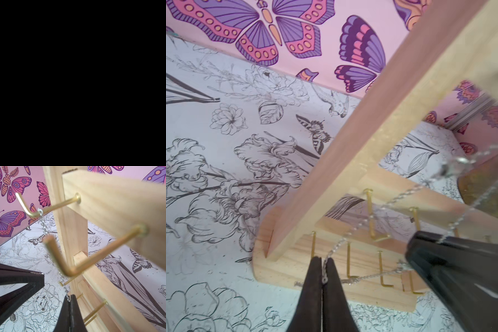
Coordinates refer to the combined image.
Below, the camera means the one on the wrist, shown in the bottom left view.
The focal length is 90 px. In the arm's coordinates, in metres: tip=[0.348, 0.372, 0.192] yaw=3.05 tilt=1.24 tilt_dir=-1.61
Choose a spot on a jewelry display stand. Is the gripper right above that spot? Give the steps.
Jewelry display stand: at (126, 202)
Going straight down, the gripper lands at: (82, 325)
Error right in the image: about 0.041 m
Error up in the image: about 0.016 m
Image right, in the arm's axes = (cos(yaw), sin(yaw)) = (cos(3.05), sin(3.05)) = (-0.996, 0.091)
Image up, in the arm's axes = (-sin(yaw), cos(yaw)) = (-0.091, -0.996)
Move = error right * image right + error up * image up = 0.041 * (-0.996, 0.091) + 0.016 * (-0.091, -0.996) = (-0.042, -0.012) m
Target = tip + move = (0.348, 0.372) + (-0.042, -0.012) = (0.306, 0.360) m
Length of the move = sqrt((-0.042)^2 + (-0.012)^2) = 0.044 m
Lined up (within 0.02 m)? 0.044 >= 0.02, so no
